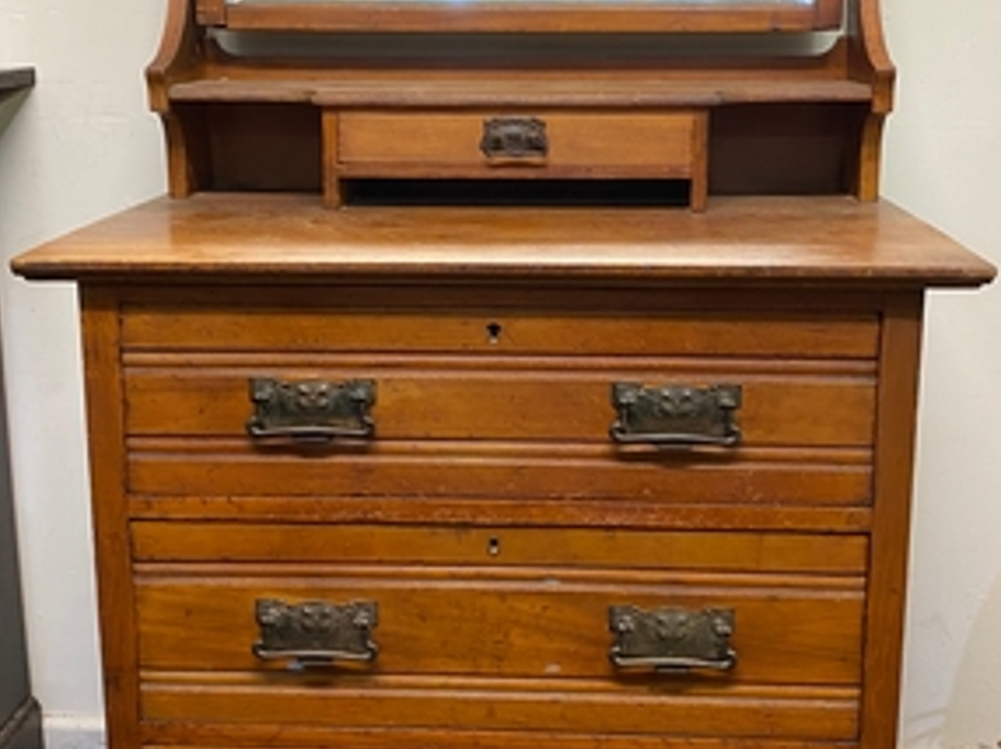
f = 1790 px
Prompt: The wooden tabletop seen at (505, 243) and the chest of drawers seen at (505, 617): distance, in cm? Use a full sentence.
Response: From the wooden tabletop seen at (505, 243) to the chest of drawers seen at (505, 617) it is 34.3 cm.

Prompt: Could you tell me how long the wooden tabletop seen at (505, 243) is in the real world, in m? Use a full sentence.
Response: Measured end to end, the wooden tabletop seen at (505, 243) is approximately 0.888 m.

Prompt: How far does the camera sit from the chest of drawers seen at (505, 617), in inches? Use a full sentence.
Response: From the viewpoint of this photo, the chest of drawers seen at (505, 617) is 64.7 in away.

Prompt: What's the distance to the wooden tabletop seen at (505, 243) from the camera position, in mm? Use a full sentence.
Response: The camera sees the wooden tabletop seen at (505, 243) at a depth of 1615 mm.

